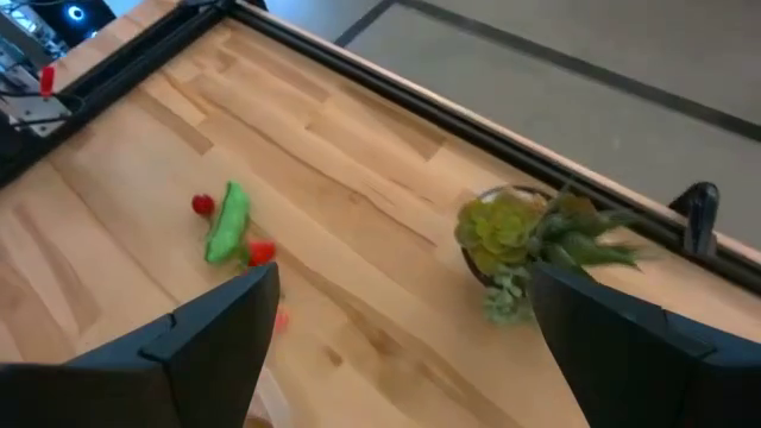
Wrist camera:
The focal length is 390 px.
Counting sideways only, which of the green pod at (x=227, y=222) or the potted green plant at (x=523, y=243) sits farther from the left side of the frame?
the potted green plant
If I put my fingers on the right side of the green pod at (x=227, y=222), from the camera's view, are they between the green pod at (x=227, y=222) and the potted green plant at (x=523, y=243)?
yes
